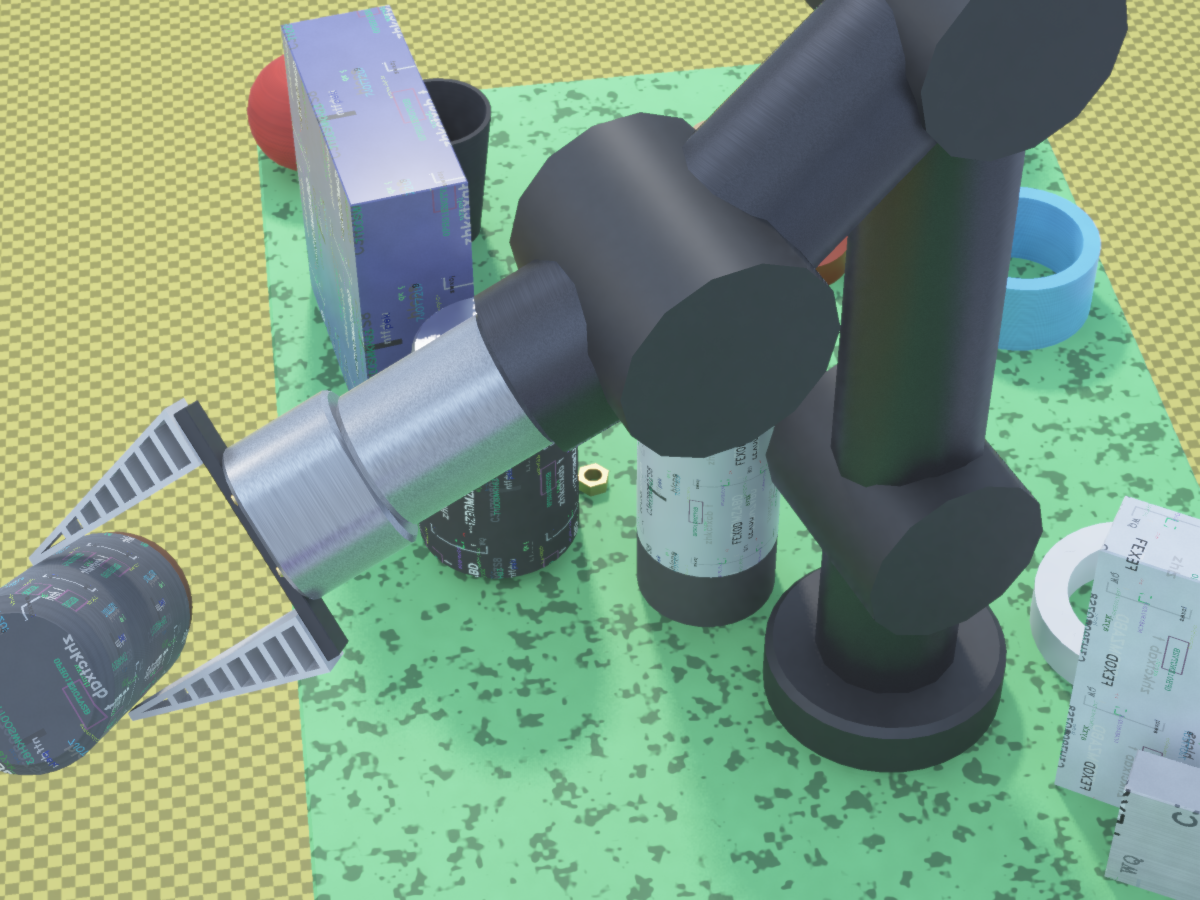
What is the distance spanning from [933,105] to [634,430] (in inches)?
6.79

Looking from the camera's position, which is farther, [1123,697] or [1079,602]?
[1079,602]

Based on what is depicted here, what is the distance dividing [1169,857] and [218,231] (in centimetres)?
169.9

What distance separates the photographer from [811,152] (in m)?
0.974

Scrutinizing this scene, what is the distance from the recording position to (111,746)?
87.01 inches

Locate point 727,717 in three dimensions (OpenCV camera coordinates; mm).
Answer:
(66, 139, 1313)

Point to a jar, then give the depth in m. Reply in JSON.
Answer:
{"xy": [85, 645], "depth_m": 0.963}

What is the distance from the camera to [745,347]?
96.6cm

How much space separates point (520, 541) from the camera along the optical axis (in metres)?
1.357

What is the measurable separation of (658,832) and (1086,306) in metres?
0.459

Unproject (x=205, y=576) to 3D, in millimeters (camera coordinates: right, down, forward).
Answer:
(-367, 118, 2352)

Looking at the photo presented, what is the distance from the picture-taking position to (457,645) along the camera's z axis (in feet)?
4.426

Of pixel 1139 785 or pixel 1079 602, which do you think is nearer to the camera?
pixel 1139 785

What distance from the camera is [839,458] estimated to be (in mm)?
1191

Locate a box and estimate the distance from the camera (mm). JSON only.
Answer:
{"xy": [374, 188], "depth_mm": 1315}

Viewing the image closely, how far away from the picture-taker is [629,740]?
1.302 meters

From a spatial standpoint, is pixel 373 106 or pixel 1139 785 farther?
pixel 373 106

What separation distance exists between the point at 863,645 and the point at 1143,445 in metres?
0.284

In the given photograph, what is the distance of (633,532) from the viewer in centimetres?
140.7
